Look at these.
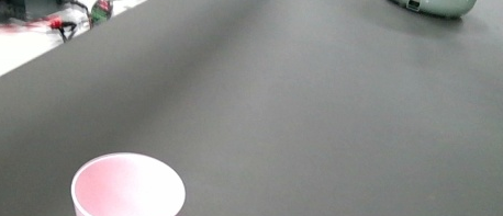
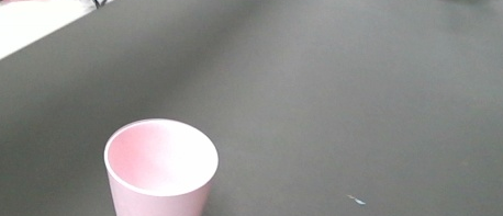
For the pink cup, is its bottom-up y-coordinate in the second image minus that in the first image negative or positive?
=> positive
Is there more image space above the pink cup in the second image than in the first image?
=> no
